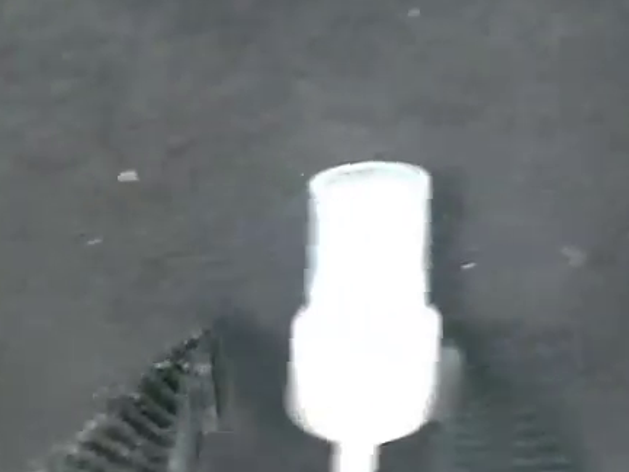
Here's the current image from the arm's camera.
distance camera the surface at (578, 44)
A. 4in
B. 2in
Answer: A.
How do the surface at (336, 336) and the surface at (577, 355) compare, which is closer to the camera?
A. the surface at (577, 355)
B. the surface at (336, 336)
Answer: B.
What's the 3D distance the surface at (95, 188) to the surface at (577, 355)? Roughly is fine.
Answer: 4in.
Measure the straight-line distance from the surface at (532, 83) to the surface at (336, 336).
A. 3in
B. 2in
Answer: B.
